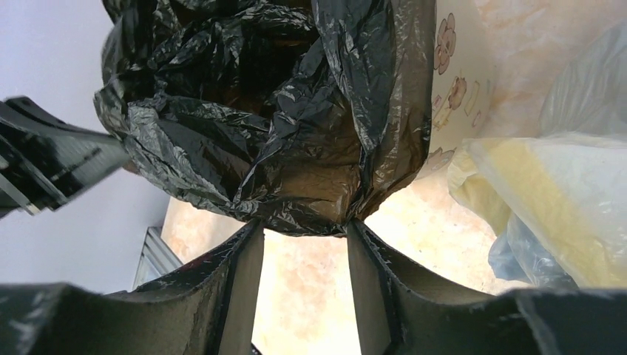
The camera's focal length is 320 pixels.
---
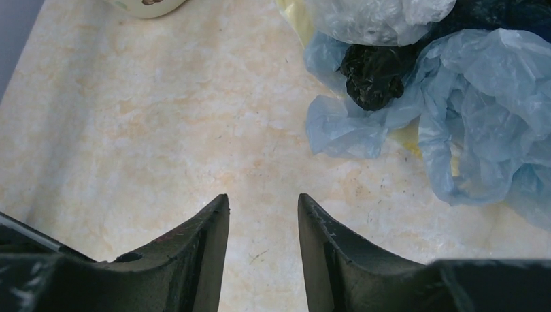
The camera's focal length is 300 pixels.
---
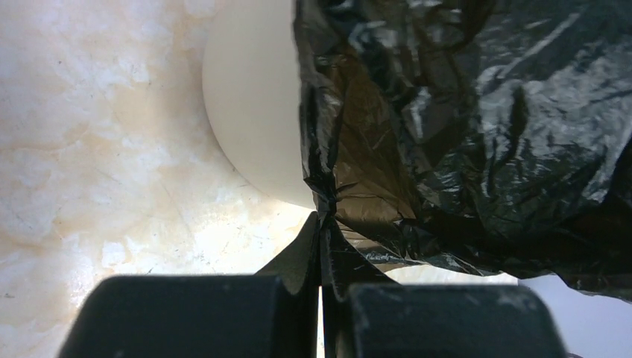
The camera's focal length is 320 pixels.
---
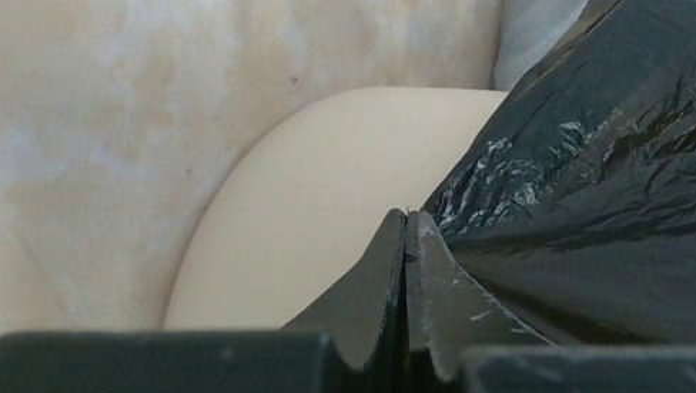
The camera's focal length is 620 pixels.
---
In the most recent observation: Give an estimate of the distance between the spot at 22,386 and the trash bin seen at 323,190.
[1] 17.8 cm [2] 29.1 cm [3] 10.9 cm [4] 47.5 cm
[1]
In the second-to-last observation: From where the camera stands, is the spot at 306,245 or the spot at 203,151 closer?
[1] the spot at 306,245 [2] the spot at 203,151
[1]
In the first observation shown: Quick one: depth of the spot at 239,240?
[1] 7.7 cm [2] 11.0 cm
[2]
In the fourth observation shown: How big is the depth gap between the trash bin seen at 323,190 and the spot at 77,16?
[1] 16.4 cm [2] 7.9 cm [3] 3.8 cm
[3]
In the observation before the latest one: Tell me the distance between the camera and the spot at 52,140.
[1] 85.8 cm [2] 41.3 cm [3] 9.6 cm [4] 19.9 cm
[4]
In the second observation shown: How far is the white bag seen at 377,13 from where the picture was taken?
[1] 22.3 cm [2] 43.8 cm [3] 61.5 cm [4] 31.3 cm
[1]
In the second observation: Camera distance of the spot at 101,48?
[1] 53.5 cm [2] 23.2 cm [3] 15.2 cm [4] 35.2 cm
[1]
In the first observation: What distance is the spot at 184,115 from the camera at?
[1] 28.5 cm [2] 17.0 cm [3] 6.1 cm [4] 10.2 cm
[2]
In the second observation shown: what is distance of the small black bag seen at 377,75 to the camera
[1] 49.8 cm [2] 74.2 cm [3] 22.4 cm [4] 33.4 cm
[3]
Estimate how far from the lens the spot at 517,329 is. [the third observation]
3.0 cm
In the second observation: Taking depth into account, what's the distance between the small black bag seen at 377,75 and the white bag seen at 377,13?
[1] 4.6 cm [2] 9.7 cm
[1]
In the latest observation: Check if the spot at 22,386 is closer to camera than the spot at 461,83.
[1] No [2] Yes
[2]
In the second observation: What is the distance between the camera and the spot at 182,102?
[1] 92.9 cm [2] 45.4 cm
[2]
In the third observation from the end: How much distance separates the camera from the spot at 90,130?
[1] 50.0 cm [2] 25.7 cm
[1]
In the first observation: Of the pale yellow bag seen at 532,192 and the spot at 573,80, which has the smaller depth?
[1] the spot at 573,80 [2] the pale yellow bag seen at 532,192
[2]
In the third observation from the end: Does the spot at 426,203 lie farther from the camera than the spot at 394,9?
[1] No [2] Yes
[2]
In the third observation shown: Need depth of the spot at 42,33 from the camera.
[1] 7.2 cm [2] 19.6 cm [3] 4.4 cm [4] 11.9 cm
[2]
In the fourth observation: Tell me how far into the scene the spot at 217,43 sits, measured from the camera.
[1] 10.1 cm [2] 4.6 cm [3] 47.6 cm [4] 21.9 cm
[4]
